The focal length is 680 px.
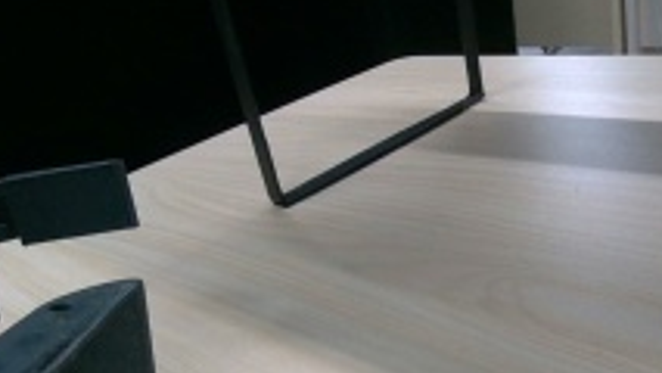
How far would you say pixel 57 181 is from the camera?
8.76 inches

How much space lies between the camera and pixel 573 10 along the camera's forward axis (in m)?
1.779

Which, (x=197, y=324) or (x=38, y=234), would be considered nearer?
(x=38, y=234)

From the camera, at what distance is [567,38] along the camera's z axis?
1820mm

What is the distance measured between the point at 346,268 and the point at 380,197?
0.299ft

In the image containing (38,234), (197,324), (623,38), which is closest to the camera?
(38,234)

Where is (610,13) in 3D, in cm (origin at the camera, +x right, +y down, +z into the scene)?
(72.1, -44.5, 171.2)

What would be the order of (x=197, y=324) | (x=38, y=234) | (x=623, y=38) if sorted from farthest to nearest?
(x=623, y=38), (x=197, y=324), (x=38, y=234)

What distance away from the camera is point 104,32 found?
1.288 meters

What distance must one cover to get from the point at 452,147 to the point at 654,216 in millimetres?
182

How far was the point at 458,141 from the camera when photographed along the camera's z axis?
0.492 meters

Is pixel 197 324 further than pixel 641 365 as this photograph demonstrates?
Yes

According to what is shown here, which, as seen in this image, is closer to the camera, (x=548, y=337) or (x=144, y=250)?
(x=548, y=337)

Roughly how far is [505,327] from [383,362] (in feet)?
0.171

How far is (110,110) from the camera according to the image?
4.295 ft

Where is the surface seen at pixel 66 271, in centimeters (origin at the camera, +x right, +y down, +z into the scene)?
(-15.8, 5.3, 42.7)

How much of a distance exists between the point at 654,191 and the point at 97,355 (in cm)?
33.2

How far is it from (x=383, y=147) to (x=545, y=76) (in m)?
0.191

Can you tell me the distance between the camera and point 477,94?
22.21 inches

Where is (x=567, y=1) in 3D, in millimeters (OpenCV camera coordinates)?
(628, -489, 1779)

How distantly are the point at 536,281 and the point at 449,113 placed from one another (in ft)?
0.882

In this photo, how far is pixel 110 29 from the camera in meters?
1.295

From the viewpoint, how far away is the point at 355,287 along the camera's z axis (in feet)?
1.087
